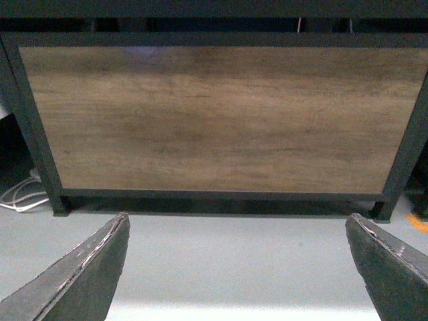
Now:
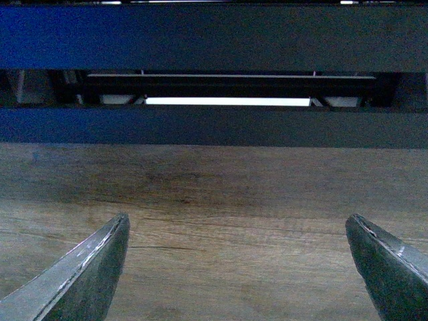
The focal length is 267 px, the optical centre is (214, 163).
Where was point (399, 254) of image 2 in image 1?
on the gripper
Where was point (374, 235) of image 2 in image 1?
on the gripper
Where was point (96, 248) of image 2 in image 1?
on the gripper
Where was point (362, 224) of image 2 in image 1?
on the gripper
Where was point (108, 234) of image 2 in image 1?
on the gripper
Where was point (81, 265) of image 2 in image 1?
on the gripper
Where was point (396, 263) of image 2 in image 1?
on the gripper
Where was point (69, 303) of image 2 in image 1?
on the gripper
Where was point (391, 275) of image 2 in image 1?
on the gripper
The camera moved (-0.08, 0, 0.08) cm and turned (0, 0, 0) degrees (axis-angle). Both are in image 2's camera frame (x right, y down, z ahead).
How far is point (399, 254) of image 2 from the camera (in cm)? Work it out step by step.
Same point in image 1: it moves with the camera, so can't triangulate
Depth by eye ≈ 7.5 cm
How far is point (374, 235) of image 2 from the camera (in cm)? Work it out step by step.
Same point in image 1: it moves with the camera, so can't triangulate
Depth by eye ≈ 8.4 cm
